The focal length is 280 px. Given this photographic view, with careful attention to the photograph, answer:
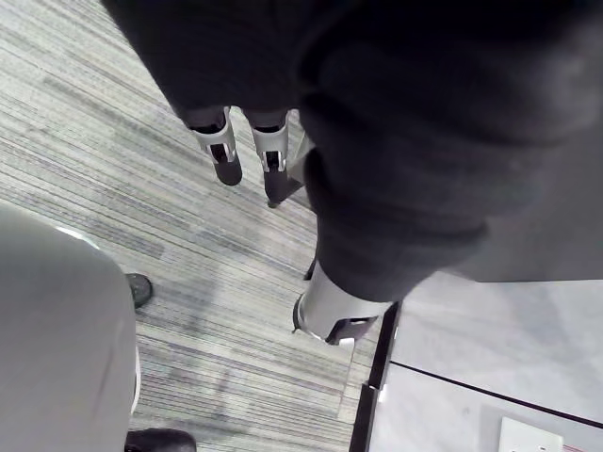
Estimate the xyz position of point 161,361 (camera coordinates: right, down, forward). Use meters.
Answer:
(-0.278, 0.237, 0.547)

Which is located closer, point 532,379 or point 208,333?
point 532,379

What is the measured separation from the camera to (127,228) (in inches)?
21.47

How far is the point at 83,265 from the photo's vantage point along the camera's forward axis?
119mm

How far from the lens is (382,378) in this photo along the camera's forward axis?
2.380ft

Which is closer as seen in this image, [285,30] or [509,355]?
[285,30]

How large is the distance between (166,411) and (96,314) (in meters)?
0.55

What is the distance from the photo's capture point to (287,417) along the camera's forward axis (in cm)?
63.9

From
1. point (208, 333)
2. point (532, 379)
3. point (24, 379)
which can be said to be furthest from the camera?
point (208, 333)

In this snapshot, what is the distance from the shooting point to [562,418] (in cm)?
41.9

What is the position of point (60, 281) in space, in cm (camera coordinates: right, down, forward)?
(-9.2, 1.7, 10.7)

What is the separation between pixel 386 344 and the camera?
0.76 m

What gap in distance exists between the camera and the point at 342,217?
0.238 ft

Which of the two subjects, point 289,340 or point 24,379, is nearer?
point 24,379

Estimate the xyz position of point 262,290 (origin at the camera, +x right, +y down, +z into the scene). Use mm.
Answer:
(-103, 123, 647)

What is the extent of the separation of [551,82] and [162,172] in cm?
64.5

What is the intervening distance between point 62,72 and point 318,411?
2.871 ft

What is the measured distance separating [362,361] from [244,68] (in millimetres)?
778

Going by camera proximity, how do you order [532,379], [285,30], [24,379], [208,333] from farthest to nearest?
[208,333], [532,379], [24,379], [285,30]

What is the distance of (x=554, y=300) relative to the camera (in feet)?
1.63

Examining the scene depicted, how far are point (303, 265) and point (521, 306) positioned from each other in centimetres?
44.7

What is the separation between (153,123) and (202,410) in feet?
1.92

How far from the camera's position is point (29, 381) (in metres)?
0.09
